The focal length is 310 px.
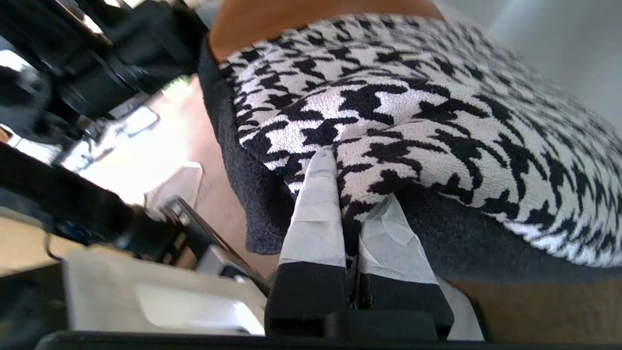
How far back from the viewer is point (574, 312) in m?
0.652

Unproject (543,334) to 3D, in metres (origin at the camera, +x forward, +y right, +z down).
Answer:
(0.675, 0.501, 0.343)

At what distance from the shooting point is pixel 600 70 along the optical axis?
2.482 feet

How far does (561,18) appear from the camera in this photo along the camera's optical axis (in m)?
0.869

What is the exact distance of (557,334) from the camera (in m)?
0.661

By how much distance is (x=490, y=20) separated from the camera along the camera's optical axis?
36.58 inches

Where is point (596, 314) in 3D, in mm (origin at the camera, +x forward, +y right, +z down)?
(638, 580, 283)

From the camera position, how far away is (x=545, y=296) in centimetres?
69.5

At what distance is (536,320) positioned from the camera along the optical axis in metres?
0.688

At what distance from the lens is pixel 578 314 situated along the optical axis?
2.138 ft

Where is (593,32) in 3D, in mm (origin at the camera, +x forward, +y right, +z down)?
(807, 725, -369)

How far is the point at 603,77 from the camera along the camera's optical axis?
2.451ft
